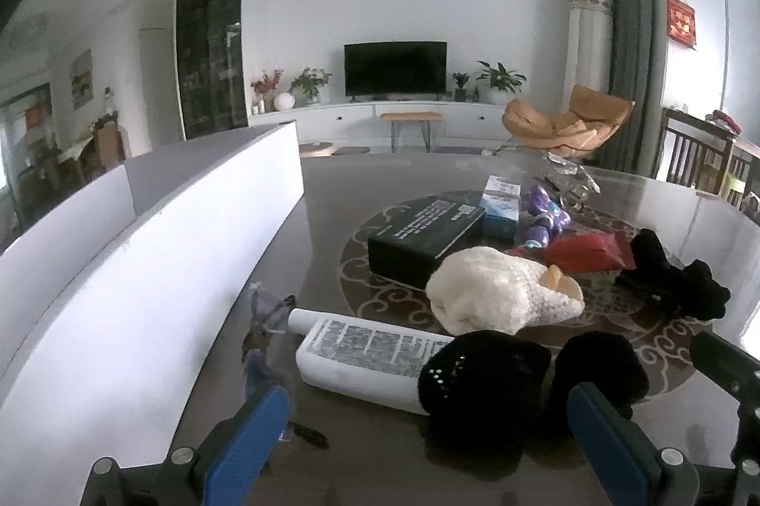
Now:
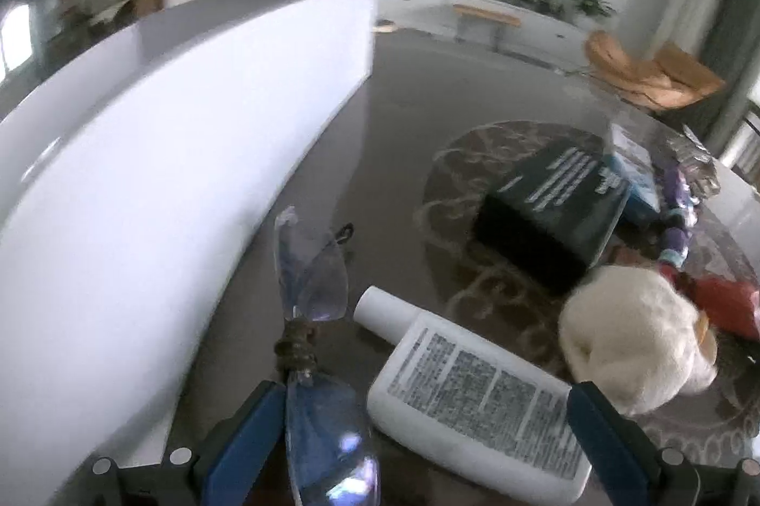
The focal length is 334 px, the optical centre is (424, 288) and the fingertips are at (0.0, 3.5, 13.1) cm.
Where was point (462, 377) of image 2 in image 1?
[351, 338]
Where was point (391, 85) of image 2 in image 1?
[316, 198]
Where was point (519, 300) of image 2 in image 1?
[407, 298]
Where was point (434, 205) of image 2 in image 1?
[348, 262]
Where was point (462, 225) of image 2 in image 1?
[367, 268]
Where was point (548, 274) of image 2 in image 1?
[414, 273]
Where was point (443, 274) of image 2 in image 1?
[354, 296]
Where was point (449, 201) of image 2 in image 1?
[359, 257]
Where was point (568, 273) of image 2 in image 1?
[425, 268]
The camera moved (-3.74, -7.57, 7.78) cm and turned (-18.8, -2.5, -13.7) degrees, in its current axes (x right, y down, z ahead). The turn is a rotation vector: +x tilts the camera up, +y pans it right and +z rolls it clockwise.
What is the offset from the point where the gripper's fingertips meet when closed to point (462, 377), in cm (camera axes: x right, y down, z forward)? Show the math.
Same point in image 1: (351, 338)
Lens distortion: small
Without the rotation = (351, 338) rotated by (18.8, 2.5, 13.7) degrees = (369, 211)
Parallax in y = 211 - 377 = -166 px
Pixels from centre = 211 - 288 = -77 px
Depth = (focal length * move down - pixels from centre * move ahead) / parallax = (334 * (-7.57) - (-77) * 7.78) / (-166) = (-2528.38 - (-599.06)) / (-166) = -1929.32 / (-166) = 11.6 cm
Right of the camera = (x - centre x) * depth / focal length = (462 - 424) * 11.6 / 334 = 1.3 cm
Down from the camera = (y - centre y) * depth / focal length = (377 - 288) * 11.6 / 334 = 3.1 cm
From the fingertips = (right, down, depth) - fingertips = (1.3, 3.1, 11.6) - (0.0, 3.5, 13.1) = (1.3, -0.4, -1.5) cm
Between the fingers? yes
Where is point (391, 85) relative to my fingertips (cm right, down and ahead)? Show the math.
Same point in image 1: (316, 198)
Lens distortion: too large to triangulate
Depth: about 24.7 cm
Right of the camera: about -2.8 cm
Down from the camera: about -17.4 cm
From the fingertips = (right, down, depth) - fingertips = (-2.8, -17.4, 24.7) - (0.0, 3.5, 13.1) = (-2.8, -20.9, 11.6) cm
Between the fingers? no
